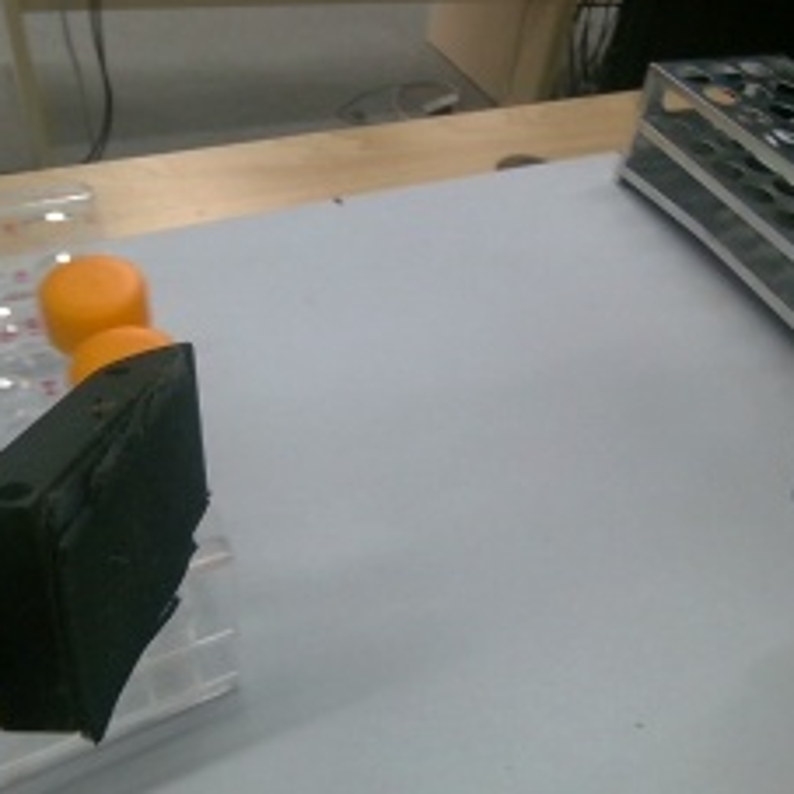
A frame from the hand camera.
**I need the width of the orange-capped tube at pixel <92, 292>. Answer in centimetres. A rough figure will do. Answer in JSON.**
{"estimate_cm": 2}

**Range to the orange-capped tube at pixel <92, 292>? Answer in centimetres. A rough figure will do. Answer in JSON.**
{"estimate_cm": 15}

